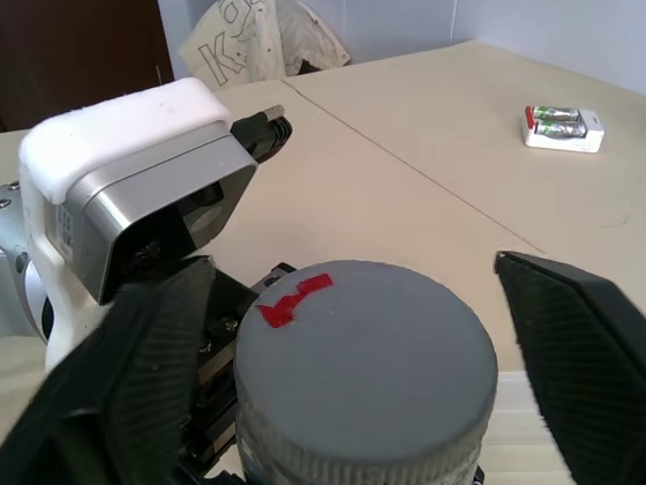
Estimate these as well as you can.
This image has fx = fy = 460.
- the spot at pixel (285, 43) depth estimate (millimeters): 1180
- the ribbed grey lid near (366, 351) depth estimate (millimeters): 80
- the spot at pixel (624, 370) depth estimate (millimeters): 63
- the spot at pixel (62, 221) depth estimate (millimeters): 102
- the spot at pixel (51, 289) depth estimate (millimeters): 124
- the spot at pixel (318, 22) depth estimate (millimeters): 1145
